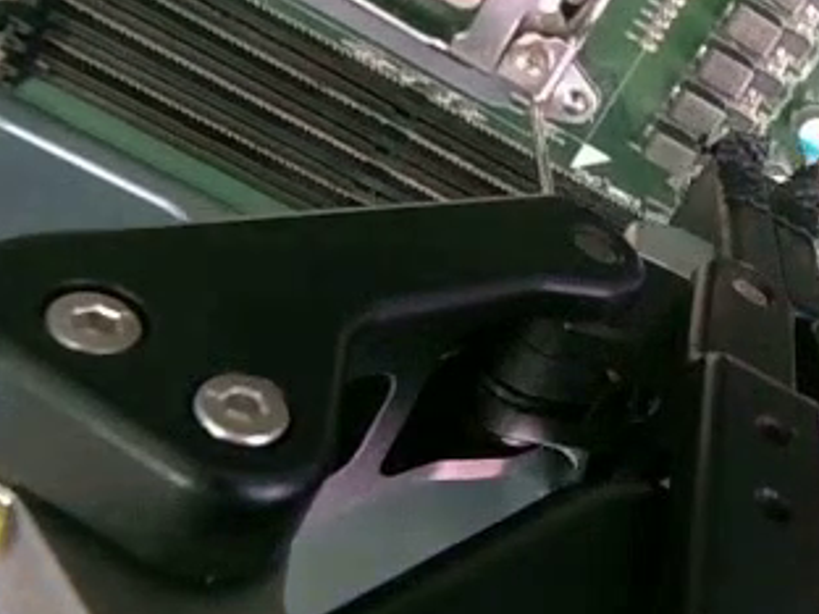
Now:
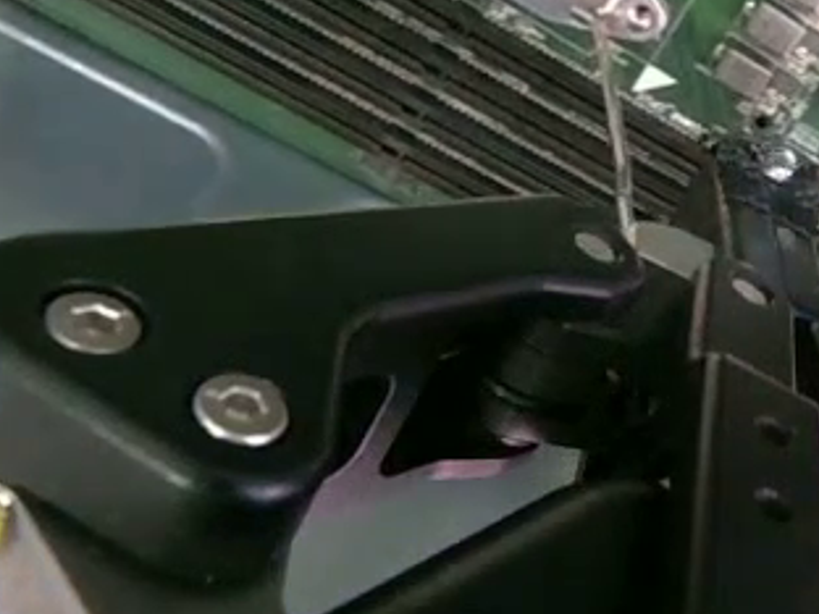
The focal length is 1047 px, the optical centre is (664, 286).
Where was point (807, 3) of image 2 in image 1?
[727, 90]
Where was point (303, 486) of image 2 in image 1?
on the gripper
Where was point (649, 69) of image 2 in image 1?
[585, 147]
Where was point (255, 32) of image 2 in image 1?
[219, 117]
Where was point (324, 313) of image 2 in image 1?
on the gripper
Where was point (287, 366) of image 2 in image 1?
on the gripper
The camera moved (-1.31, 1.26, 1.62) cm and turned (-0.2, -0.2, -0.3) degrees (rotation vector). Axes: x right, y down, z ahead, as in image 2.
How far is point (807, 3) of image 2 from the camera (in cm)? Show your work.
Match in image 1: (727, 90)
Lens distortion: small
Corrected for the turn = (727, 90) rotated by (0.2, 0.2, 0.3) degrees = (732, 87)
Disparity in y = 87 - 3 = 84 px
Pixels from centre = 87 - 286 = -199 px
Depth = (focal length * move down - pixels from centre * move ahead) / disparity = (1047 * 1.26 - (-199) * 1.62) / 84 = (1319.22 - (-322.38)) / 84 = 1641.6 / 84 = 19.5 cm
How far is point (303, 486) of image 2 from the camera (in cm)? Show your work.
Match in image 1: it moves with the camera, so can't triangulate
Estimated depth ~ 7.0 cm
